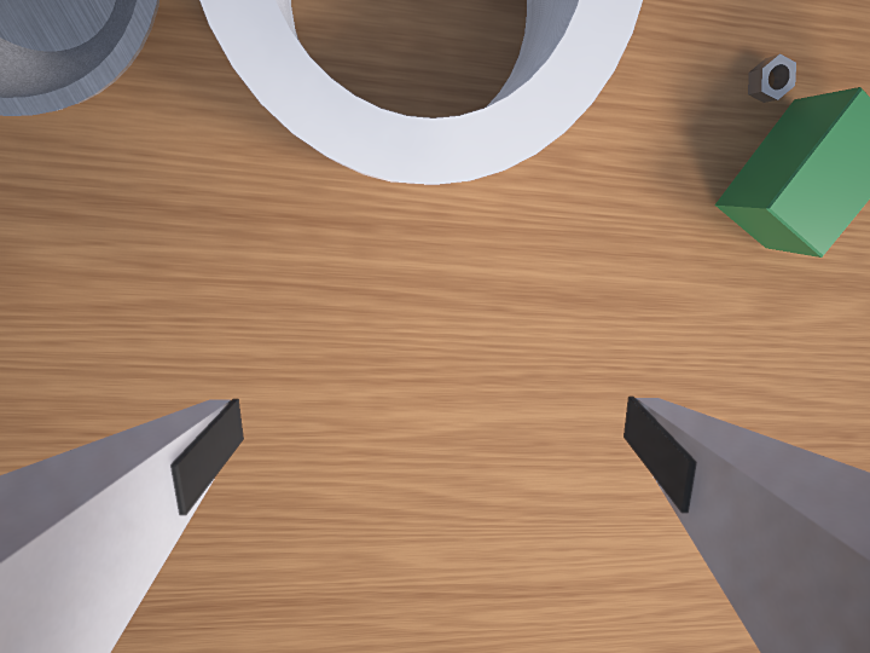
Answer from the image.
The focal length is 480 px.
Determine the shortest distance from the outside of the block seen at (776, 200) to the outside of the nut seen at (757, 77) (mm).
~7mm
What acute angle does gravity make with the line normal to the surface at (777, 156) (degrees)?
~90 deg
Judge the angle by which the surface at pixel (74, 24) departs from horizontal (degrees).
~0 deg
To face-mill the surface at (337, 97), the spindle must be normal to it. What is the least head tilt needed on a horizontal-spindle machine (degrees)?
~90 deg
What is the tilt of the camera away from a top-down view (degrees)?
~18 deg
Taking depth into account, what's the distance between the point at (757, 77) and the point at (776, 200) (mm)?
~47mm
